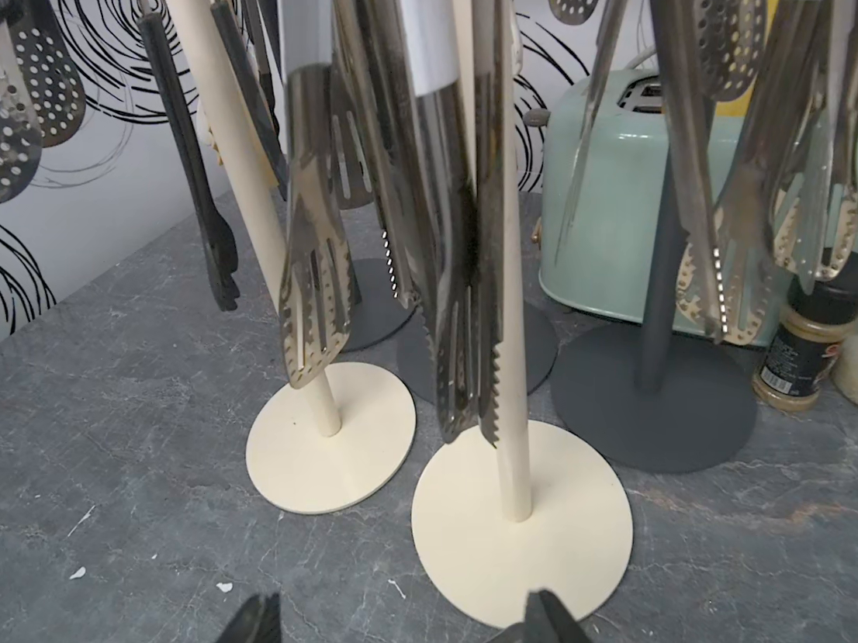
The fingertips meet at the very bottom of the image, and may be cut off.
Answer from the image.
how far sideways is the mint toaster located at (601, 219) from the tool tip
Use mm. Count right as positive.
+147
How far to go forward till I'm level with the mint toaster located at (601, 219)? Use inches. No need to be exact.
13
